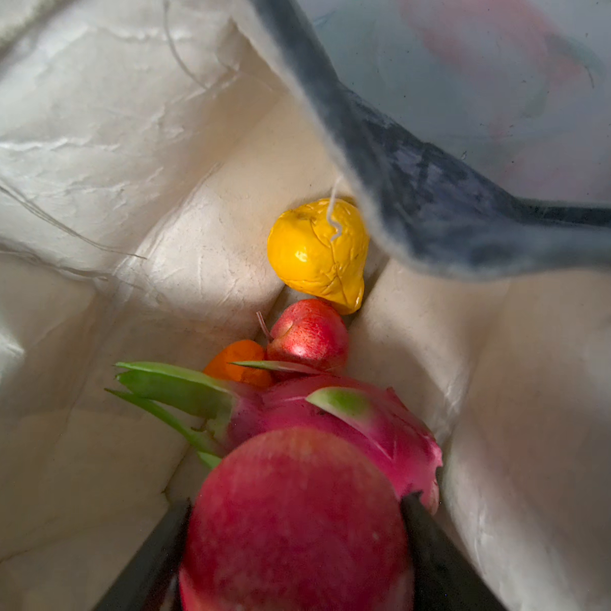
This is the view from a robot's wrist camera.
**Question:** If your eyes travel down the frame, which of the yellow fruit seen at (318, 266) or the pink dragon fruit seen at (335, 404) is the final one they meet?
**Answer:** The pink dragon fruit

**Question:** If the image were displayed upside down on a monitor, which of the yellow fruit seen at (318, 266) or the pink dragon fruit seen at (335, 404) would a viewer see further down the screen?
**Answer:** The yellow fruit

